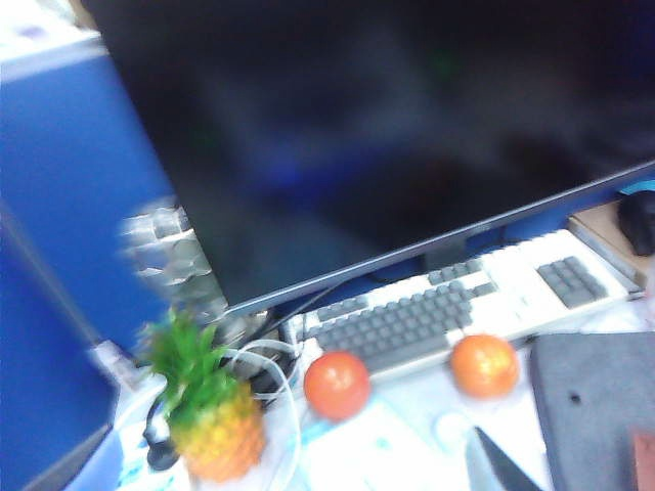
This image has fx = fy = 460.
distance, fingertips to the monitor (millimetres): 367
